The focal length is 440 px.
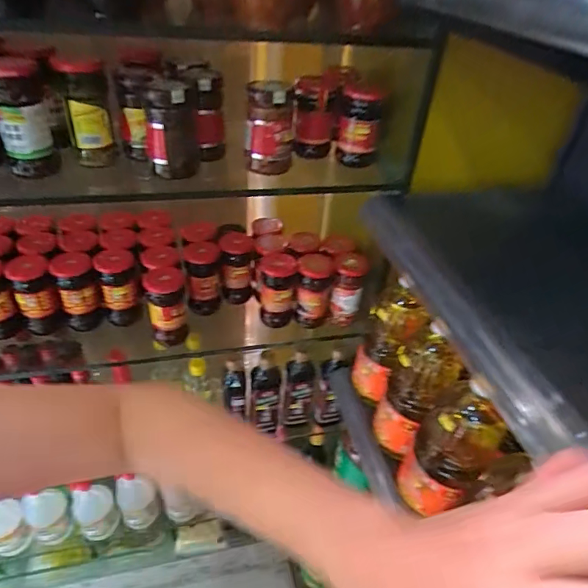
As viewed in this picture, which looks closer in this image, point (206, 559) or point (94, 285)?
point (94, 285)

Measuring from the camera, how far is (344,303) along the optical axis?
864 millimetres

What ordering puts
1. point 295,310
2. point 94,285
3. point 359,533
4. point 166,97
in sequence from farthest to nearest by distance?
point 295,310
point 94,285
point 166,97
point 359,533

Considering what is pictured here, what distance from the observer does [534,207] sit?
79.6cm

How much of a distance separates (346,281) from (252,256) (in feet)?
0.604

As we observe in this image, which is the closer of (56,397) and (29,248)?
(56,397)

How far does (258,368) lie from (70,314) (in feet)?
1.233

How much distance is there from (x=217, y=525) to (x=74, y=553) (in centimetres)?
39.8

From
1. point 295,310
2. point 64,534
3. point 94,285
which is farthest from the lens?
point 64,534

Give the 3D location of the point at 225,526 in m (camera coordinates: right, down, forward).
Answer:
(-0.204, 0.692, 1.321)

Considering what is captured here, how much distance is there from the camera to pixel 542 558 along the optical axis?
0.164m

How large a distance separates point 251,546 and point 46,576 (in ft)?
1.899

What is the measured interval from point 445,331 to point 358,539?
46.7cm

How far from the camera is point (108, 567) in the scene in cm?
128.2

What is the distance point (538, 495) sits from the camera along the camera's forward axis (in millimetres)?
186

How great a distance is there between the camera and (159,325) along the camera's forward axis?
2.526 ft

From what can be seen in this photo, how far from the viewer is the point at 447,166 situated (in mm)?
904

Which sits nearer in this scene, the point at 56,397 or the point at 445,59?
the point at 56,397

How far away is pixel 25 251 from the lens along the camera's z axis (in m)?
0.770

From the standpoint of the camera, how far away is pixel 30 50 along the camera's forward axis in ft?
1.784

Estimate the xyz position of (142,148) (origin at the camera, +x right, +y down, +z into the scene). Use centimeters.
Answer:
(-22.2, -21.2, 65.0)

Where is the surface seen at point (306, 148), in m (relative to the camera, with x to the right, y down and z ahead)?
(0.020, -0.229, 0.701)

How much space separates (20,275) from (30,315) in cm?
8.4
